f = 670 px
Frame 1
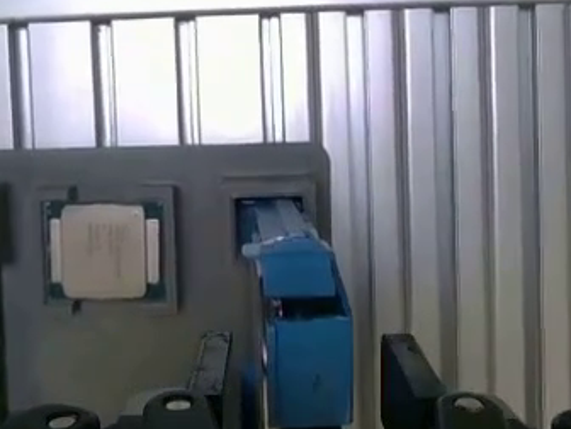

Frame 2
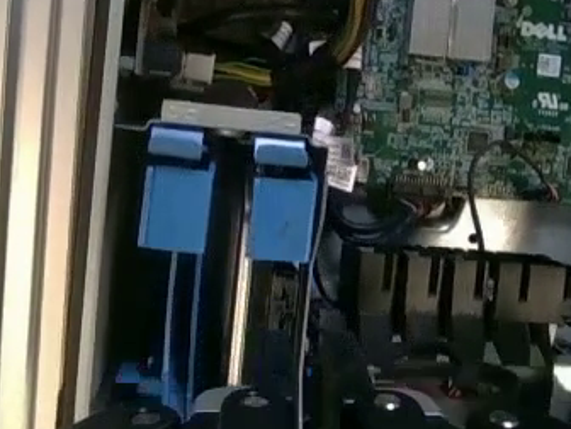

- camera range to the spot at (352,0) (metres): 0.270
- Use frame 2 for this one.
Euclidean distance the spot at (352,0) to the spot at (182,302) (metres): 0.139
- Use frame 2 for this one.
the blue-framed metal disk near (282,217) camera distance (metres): 0.216
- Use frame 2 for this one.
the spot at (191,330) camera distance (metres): 0.259
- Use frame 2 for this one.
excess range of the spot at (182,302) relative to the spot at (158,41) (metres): 0.035
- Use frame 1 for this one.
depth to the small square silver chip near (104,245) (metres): 0.297
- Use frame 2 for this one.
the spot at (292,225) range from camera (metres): 0.217
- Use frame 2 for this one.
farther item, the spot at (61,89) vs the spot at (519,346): spot at (61,89)
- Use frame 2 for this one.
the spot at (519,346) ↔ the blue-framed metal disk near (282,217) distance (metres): 0.143
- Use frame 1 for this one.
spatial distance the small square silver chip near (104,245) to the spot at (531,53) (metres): 0.216
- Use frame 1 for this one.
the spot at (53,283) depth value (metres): 0.304
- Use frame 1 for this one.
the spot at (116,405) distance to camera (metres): 0.325
